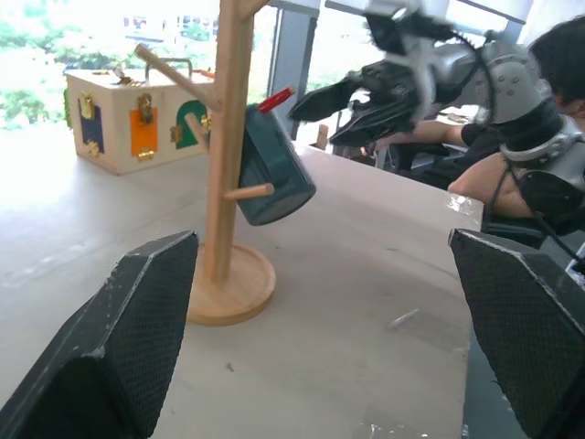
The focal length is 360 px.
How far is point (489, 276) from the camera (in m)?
0.083
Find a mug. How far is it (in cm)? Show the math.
Position in the image: (275, 168)
Edges: (252, 103), (282, 217)
Size in the image = √((282 - 252)² + (217 - 103)²) = 118 px
True size ≈ 10.5 cm
Depth = focal length · true size / size in the image = 360 · 10.5 / 118 = 32.0 cm
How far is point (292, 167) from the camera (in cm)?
29.9
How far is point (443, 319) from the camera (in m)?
0.369
